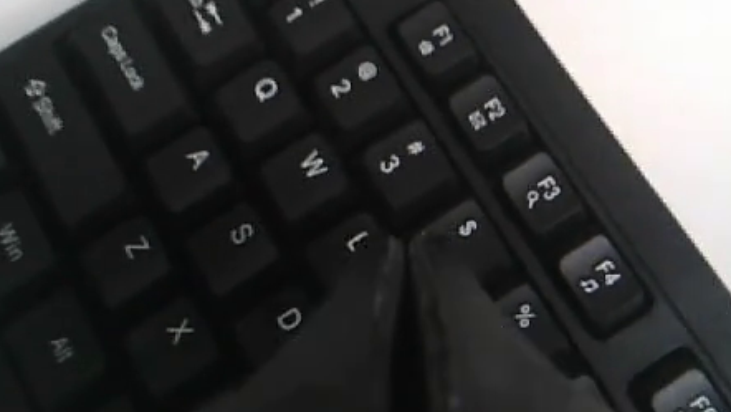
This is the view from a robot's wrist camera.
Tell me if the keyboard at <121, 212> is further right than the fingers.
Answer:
No.
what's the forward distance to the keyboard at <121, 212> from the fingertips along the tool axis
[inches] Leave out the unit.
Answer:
1.9
